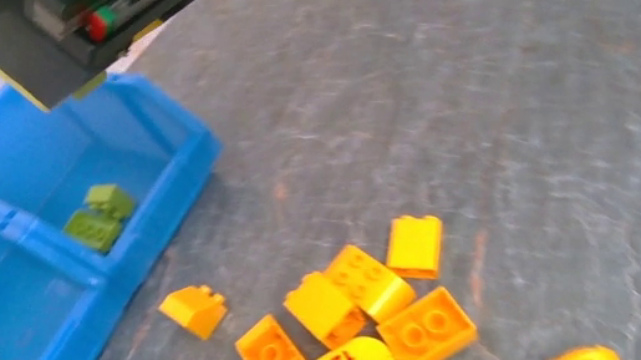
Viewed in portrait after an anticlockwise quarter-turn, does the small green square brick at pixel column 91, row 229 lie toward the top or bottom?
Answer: bottom
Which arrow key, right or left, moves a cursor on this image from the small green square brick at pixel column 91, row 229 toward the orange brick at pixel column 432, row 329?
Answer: right
